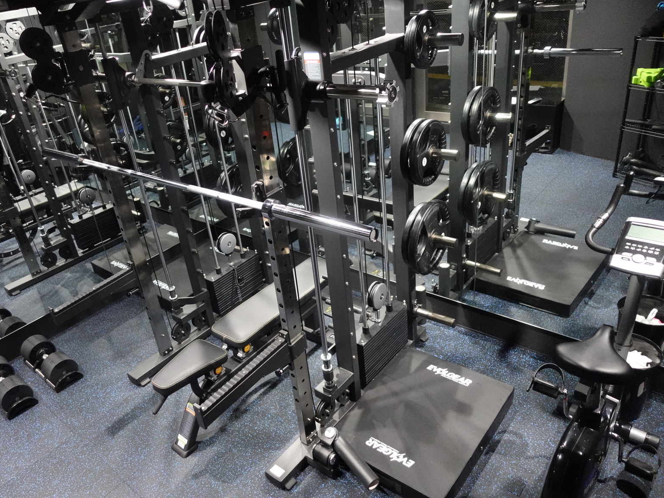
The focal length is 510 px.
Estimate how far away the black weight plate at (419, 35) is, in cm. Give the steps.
Endpoints: (424, 9), (424, 69)
Actual span ≈ 25.4 cm
Span in the image = 69 − 9 = 60 px
Depth = focal length × actual span / span in the image = 510 × 25.4 / 60 = 215.9 cm
